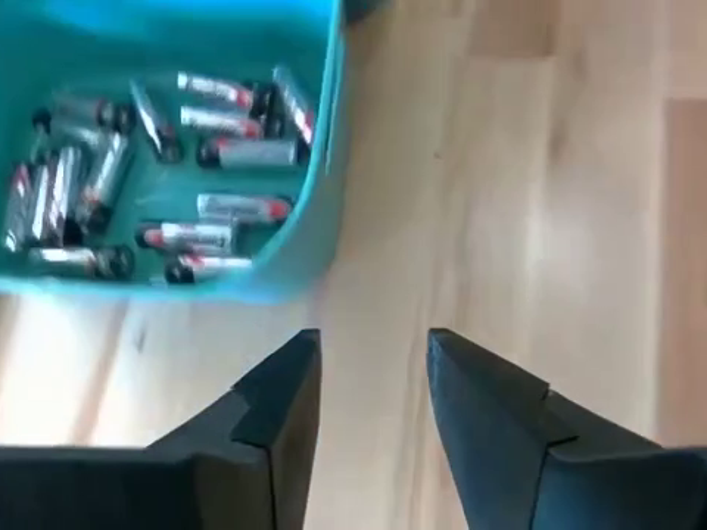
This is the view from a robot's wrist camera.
Prompt: How far would the fingers have to move in a straight line to touch the teal bin near (2, 50)?
1. 52.9 centimetres 2. 230.2 centimetres 3. 25.3 centimetres 4. 110.3 centimetres
Response: 3

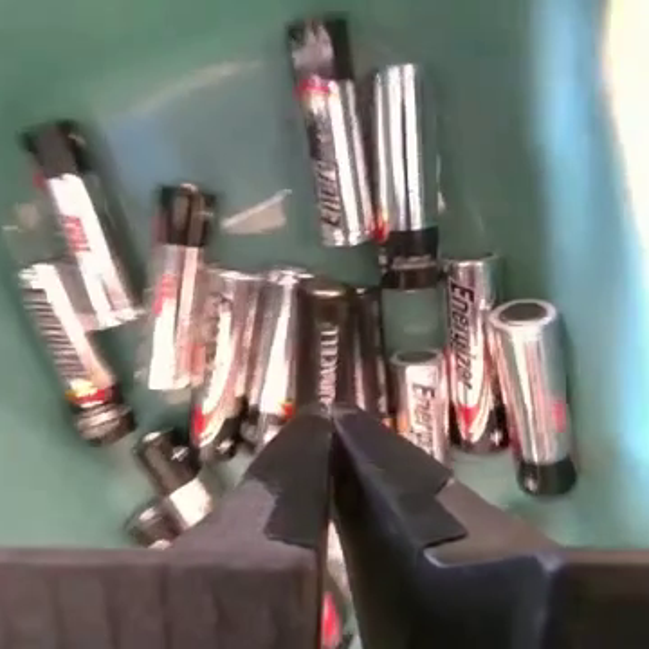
Prompt: How far would the fingers have to move in a straight line to touch the silver-and-black battery near (316, 36)?
1. 8.3 centimetres 2. 15.7 centimetres 3. 29.7 centimetres
Response: 1

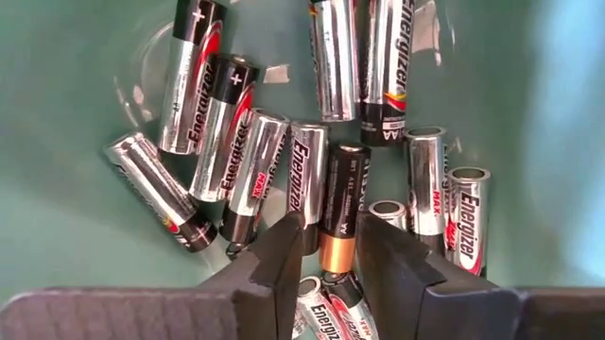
Prompt: How far would the fingers have to move in a straight line to touch the copper-tipped battery near (350, 154)?
1. 2.8 centimetres 2. 4.8 centimetres 3. 8.4 centimetres 4. 1.6 centimetres
Response: 1

